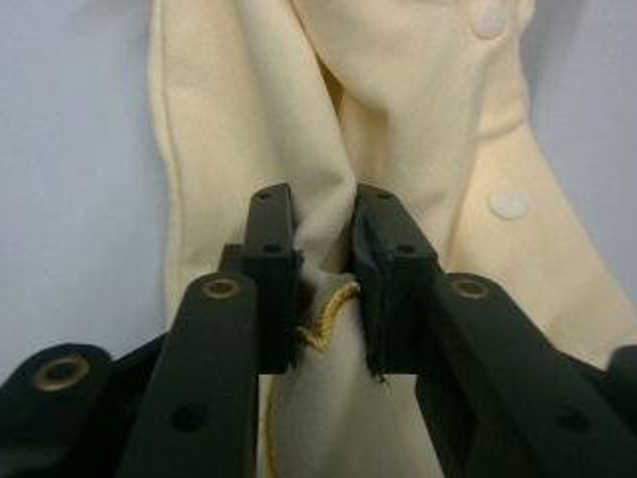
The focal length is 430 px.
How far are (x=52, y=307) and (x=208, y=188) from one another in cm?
5.2

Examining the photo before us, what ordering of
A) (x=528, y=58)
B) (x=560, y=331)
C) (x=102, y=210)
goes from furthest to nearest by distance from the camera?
(x=528, y=58) > (x=102, y=210) > (x=560, y=331)

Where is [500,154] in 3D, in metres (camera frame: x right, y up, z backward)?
(0.048, 0.023, -0.118)

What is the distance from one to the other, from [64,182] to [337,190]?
3.25 inches

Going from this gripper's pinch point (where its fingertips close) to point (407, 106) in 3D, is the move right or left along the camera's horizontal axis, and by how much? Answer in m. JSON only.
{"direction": "right", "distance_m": 0.020}

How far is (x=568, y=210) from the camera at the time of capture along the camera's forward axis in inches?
4.47

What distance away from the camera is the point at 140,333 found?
10.7 centimetres

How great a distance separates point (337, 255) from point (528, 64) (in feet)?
0.310

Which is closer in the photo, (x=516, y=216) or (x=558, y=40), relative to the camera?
(x=516, y=216)

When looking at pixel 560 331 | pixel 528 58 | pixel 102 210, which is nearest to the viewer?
pixel 560 331

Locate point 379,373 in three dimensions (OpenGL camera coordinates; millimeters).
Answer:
(12, -27, -86)

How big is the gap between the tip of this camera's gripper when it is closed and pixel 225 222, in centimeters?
2.7

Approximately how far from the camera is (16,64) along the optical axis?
140 mm

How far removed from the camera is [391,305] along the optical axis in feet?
0.267

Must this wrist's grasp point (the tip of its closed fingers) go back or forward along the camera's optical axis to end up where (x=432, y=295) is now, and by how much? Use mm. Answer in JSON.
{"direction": "back", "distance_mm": 36}

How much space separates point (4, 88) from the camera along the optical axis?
0.447 feet

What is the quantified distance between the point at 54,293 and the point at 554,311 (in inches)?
4.89

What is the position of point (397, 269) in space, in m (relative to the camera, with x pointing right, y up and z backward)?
(0.014, -0.006, -0.080)

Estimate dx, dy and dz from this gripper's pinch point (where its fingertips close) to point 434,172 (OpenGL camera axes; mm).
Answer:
(27, 19, 0)

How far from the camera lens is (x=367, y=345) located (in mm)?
88

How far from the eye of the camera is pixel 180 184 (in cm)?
10.8

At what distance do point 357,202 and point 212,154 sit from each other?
0.133ft

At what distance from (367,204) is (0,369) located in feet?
0.327

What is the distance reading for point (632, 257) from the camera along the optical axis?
117mm

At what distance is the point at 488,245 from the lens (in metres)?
0.108

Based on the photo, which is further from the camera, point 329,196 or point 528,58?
point 528,58
